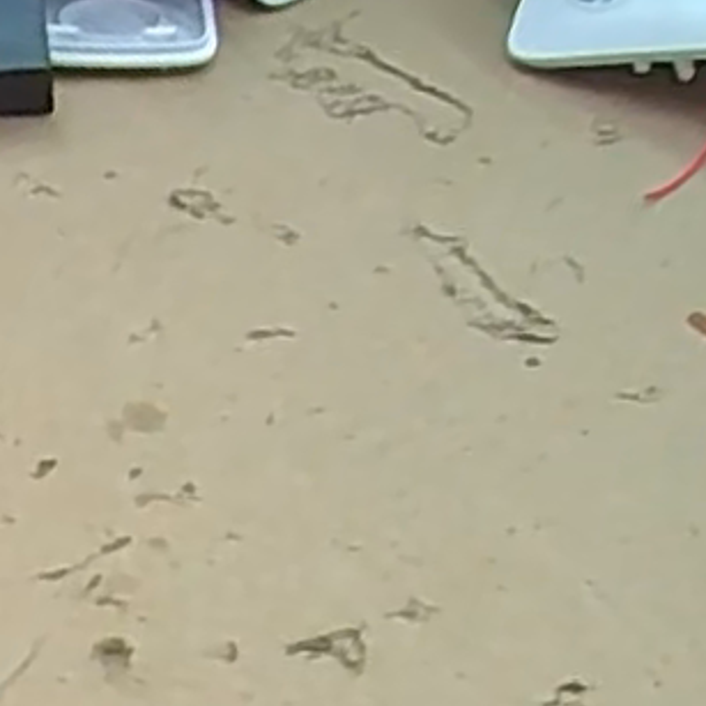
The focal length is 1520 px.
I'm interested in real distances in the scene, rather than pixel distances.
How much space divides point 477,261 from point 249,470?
0.088 metres

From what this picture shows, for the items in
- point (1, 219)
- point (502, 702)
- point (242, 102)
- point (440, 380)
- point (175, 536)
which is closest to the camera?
point (502, 702)

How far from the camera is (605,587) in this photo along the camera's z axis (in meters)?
0.272

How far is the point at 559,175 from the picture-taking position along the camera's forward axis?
0.383 meters

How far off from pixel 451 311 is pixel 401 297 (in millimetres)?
12

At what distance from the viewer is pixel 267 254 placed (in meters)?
0.351

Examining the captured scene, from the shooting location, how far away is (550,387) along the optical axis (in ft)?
1.046

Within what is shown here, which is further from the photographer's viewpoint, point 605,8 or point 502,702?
point 605,8

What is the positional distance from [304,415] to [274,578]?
0.046 meters

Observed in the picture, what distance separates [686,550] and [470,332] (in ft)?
0.250

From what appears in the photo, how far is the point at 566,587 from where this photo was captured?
271mm

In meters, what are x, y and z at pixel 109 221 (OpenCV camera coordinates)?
(-0.057, -0.031, 0.357)

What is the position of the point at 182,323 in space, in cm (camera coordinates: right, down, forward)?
(-3.7, -0.6, 32.8)

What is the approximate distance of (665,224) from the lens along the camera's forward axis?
1.202 feet

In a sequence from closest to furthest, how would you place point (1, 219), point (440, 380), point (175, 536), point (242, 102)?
point (175, 536)
point (440, 380)
point (1, 219)
point (242, 102)

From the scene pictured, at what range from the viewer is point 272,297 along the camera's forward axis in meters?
0.335

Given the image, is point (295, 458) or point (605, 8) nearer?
point (295, 458)

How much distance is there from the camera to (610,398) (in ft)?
1.033

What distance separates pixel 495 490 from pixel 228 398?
0.189 feet

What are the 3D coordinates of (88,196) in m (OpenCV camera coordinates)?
(-0.064, -0.038, 0.365)

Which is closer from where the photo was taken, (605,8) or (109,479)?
(109,479)

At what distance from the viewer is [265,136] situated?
15.43 inches

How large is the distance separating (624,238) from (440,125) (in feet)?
0.209
